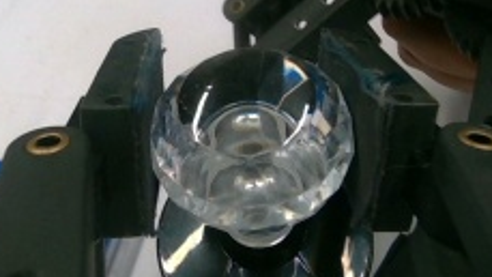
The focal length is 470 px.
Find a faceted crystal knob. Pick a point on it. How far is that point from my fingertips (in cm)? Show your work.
Where the fingertips would meet: at (238, 79), depth ≈ 10.8 cm
Faceted crystal knob: at (252, 125), depth ≈ 8.5 cm
Ahead = object depth - fingertip depth = 8.5 - 10.8 = -2.3 cm
Right of the fingertips ≈ 0.2 cm
Down from the fingertips ≈ 0.9 cm
Total distance = √(ahead² + right² + down²) = √((-2.3)² + 0.2² + 0.9²) = 2.5 cm
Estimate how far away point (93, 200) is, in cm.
6.7
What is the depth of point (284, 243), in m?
0.10
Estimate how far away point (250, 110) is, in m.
0.09
